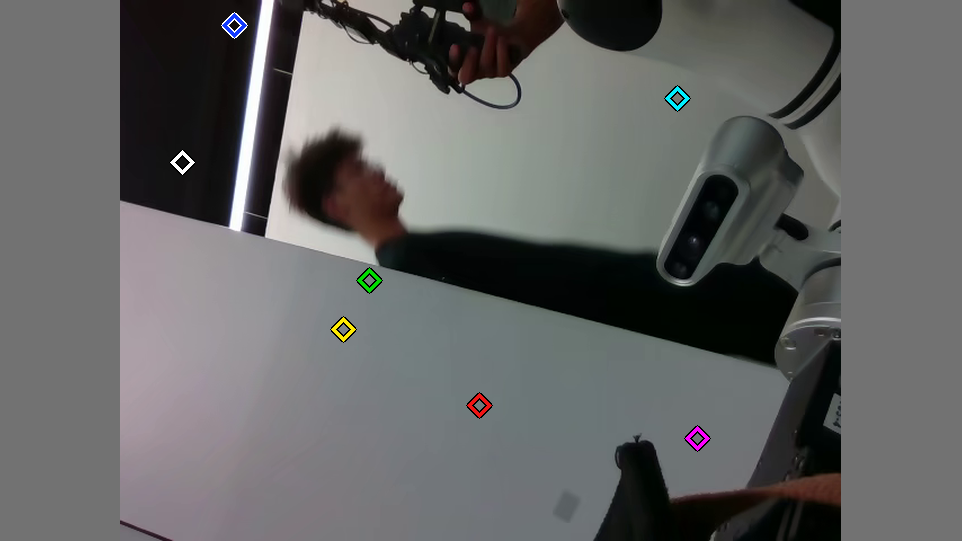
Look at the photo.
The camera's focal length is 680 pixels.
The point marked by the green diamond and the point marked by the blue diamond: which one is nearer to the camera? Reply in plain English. The point marked by the green diamond is nearer.
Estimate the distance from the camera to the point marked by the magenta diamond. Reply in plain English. Roughly 71.1cm from the viewpoint.
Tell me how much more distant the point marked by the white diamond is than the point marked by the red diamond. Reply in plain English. 229.6cm behind.
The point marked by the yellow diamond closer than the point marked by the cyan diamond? yes
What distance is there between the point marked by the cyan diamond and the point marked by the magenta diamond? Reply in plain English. That's roughly 153.2cm.
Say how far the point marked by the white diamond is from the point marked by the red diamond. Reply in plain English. They're about 270.8cm apart.
